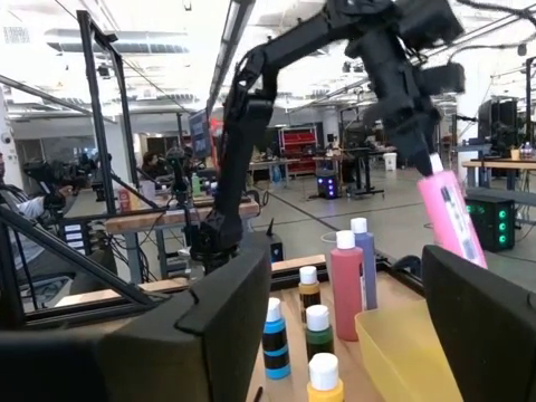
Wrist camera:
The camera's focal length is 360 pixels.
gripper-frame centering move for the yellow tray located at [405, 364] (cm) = right by 11, down by 32
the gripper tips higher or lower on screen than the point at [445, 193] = lower
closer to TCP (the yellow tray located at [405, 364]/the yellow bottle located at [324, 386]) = yellow bottle
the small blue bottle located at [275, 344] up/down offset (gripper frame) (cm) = down by 28
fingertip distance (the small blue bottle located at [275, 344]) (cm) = 39
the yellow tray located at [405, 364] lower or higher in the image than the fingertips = lower
